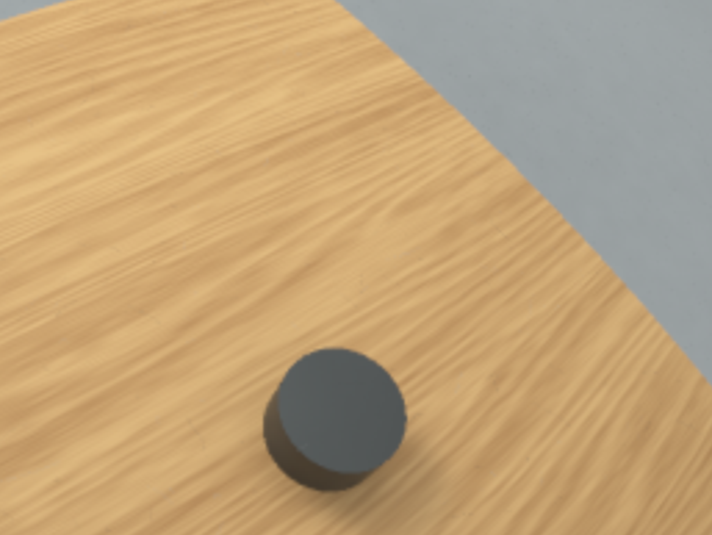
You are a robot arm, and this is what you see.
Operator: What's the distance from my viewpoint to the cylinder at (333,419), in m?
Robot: 0.249
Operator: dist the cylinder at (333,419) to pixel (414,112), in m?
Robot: 0.195
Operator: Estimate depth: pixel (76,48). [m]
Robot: 0.336
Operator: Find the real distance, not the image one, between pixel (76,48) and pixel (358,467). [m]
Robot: 0.239
